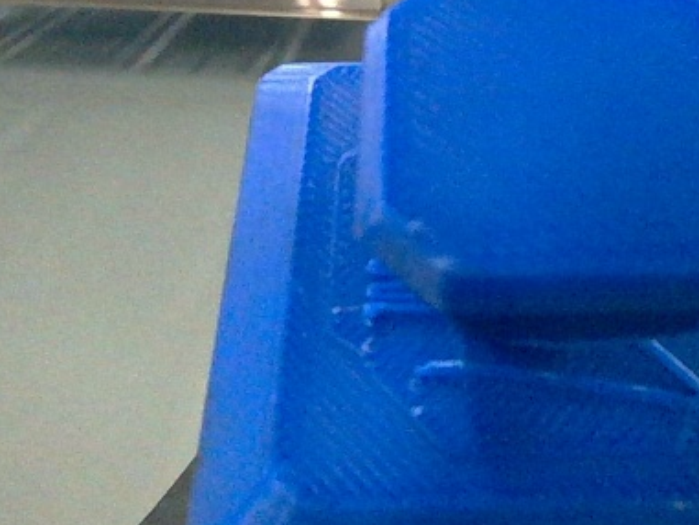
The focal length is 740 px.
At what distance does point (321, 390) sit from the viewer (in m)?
0.07

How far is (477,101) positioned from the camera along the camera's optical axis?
0.201ft

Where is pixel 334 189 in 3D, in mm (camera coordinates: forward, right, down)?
(77, -1, -8)

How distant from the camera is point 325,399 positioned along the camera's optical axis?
6.5 centimetres

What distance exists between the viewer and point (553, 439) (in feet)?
0.20

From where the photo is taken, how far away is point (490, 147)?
0.193 ft

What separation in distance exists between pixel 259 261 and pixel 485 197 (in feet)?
0.09

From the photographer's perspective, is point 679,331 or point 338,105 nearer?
point 679,331

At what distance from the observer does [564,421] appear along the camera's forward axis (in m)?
0.06

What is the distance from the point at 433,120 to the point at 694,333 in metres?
0.03

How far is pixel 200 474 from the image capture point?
0.07 meters

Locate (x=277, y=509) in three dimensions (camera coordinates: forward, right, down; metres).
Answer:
(0.060, -0.005, 0.019)

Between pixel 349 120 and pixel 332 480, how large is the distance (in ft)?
0.13

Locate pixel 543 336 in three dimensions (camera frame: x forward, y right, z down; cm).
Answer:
(6.0, 1.6, 0.6)

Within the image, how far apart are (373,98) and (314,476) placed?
0.03m

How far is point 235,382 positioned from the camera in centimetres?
6.8

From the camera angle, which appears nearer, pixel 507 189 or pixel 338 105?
pixel 507 189

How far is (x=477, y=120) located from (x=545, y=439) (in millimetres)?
27

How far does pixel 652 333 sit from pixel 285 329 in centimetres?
3.2

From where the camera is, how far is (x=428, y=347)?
0.07 meters
